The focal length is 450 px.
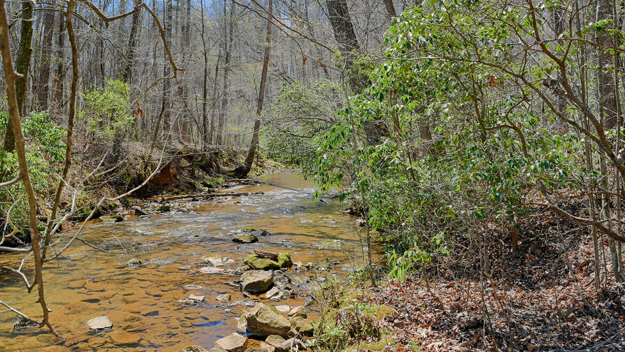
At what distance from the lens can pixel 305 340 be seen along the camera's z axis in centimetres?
572

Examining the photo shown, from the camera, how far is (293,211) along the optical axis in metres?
14.9

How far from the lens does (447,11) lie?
4.37m

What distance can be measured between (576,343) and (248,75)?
2704 centimetres

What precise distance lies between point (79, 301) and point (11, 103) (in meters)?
7.25

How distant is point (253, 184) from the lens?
22623 millimetres

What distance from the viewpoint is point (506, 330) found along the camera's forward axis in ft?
14.9

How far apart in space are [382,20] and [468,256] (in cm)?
617

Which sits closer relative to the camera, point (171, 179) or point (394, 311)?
point (394, 311)

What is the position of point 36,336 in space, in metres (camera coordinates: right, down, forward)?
(-3.69, 2.14, 5.89)

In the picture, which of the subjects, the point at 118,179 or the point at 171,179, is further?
the point at 171,179

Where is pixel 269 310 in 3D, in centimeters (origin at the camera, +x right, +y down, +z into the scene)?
(-59, 181, 614)

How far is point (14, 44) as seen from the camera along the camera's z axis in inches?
670

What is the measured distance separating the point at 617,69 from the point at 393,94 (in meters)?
3.02

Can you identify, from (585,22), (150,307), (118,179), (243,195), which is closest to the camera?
(585,22)

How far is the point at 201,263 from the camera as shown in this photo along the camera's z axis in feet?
30.4

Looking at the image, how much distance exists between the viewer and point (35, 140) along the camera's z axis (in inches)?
318

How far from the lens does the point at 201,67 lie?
2628 cm

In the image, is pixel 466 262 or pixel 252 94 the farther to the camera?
pixel 252 94

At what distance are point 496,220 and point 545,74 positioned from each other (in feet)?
5.22

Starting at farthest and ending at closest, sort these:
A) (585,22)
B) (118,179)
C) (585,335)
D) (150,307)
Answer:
(118,179) → (150,307) → (585,22) → (585,335)

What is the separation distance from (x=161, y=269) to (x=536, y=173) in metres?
6.99

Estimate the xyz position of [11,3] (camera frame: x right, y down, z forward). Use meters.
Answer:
(-5.41, -3.11, 7.70)
